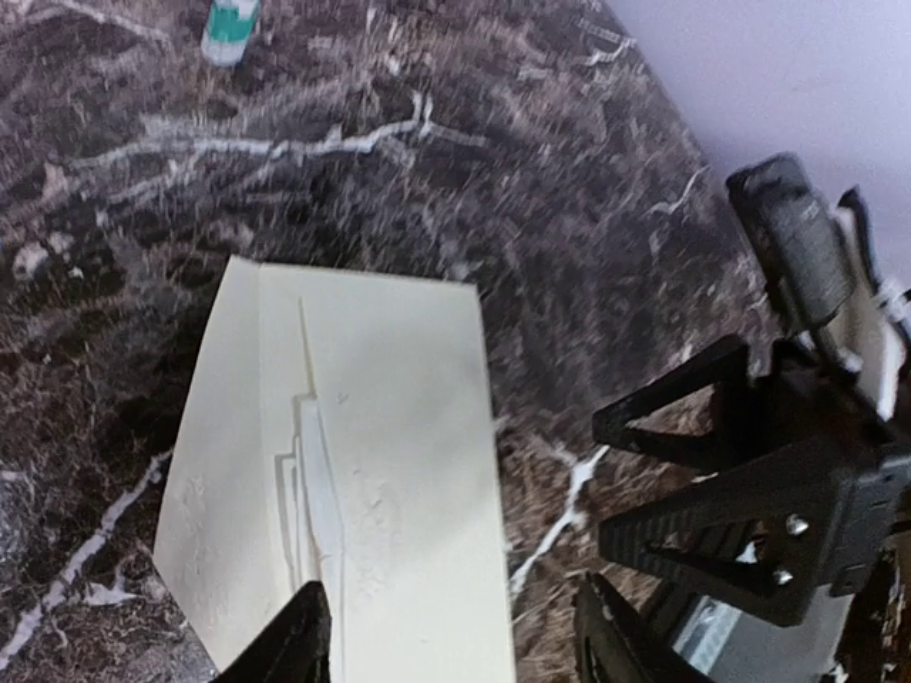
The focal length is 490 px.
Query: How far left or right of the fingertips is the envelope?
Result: Left by 4.7 centimetres.
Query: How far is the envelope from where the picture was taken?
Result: 19.0 centimetres.
